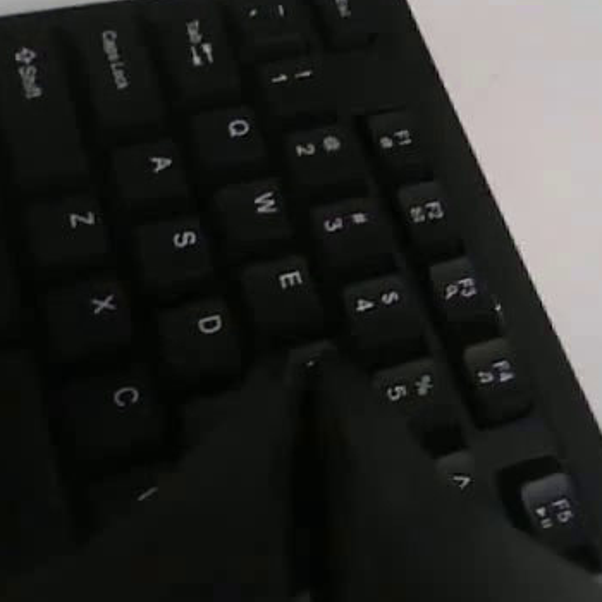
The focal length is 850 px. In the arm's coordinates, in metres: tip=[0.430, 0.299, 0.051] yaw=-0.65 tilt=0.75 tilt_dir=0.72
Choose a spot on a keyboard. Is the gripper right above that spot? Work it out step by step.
Keyboard: pixel (83, 208)
Where the gripper would land: (240, 487)
Offset right in the image ≈ -0.037 m
Offset up in the image ≈ 0.052 m
Image right, in the arm's axes = (cos(yaw), sin(yaw)) = (cos(-0.65), sin(-0.65)) = (0.796, -0.605)
Image up, in the arm's axes = (-sin(yaw), cos(yaw)) = (0.605, 0.796)
Move = offset right × image right + offset up × image up = -0.037 × (0.796, -0.605) + 0.052 × (0.605, 0.796) = (0.002, 0.064) m
New position = tip + move = (0.430, 0.299) + (0.002, 0.064) = (0.432, 0.363) m
Distance to move = √(0.002² + 0.064²) = 0.064 m
Lined up (within 0.02 m)? 0.064 ≥ 0.02, so no
